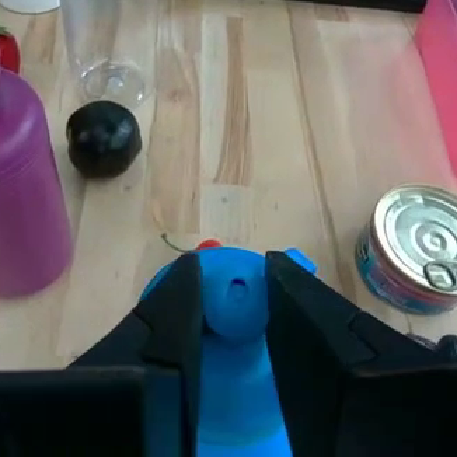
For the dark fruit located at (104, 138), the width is 52 millimetres.
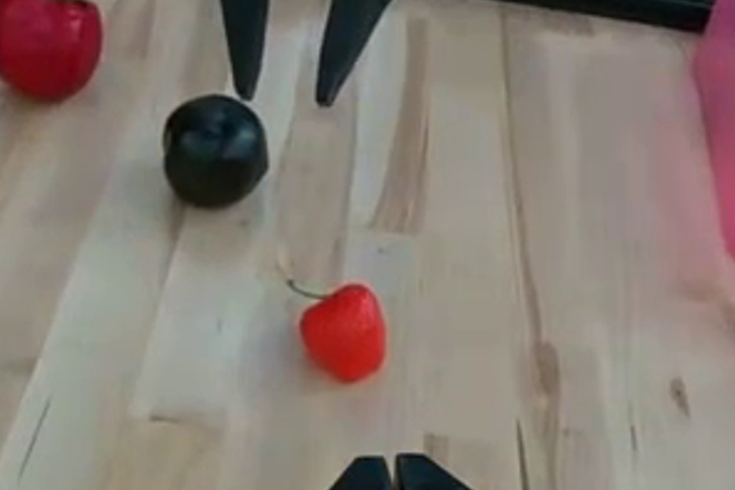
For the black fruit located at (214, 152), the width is 53 millimetres.
